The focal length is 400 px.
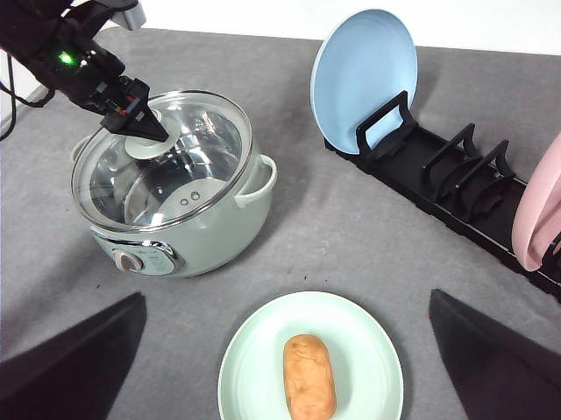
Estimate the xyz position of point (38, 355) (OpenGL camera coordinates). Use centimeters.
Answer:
(-5.3, -3.1, -8.4)

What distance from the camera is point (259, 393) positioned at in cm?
44.5

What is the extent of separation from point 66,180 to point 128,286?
27.9 centimetres

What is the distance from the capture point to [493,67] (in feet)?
2.289

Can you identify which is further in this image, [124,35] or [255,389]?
[124,35]

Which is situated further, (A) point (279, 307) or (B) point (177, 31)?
(B) point (177, 31)

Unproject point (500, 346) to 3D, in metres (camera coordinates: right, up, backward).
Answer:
(0.047, -0.031, -0.088)

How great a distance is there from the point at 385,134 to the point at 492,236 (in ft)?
0.718

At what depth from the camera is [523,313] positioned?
454mm

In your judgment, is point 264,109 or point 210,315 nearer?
point 210,315

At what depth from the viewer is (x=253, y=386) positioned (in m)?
0.451

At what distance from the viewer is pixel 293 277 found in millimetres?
529

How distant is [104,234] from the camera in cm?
47.6

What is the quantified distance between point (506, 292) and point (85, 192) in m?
0.535

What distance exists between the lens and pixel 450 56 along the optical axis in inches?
28.91

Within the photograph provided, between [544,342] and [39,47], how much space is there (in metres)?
0.591

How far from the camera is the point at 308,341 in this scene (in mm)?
431

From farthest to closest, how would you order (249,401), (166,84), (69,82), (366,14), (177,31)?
1. (177,31)
2. (166,84)
3. (366,14)
4. (249,401)
5. (69,82)

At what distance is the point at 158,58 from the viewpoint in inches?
35.54

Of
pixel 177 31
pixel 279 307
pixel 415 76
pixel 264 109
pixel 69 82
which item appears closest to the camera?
pixel 69 82

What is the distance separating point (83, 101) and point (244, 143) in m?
0.183

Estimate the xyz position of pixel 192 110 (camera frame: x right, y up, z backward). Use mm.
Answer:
(-138, 142, -574)

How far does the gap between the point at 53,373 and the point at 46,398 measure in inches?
0.43
